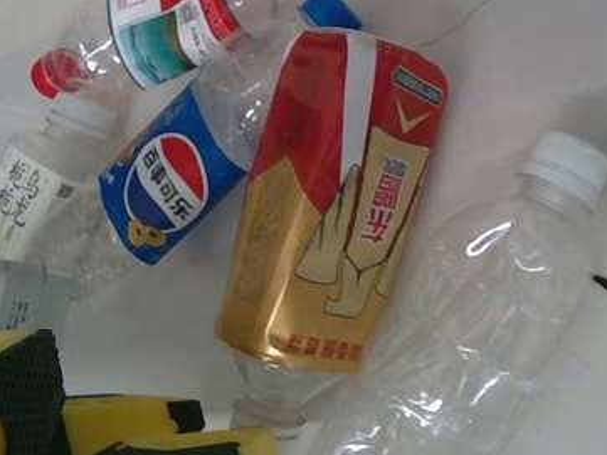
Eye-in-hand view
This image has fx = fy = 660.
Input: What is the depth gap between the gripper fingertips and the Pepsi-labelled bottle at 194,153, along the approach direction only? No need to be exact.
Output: It's 0.22 m.
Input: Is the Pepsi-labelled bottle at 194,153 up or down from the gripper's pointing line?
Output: It's down in the gripper's frame.
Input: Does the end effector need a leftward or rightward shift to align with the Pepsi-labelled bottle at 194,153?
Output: left
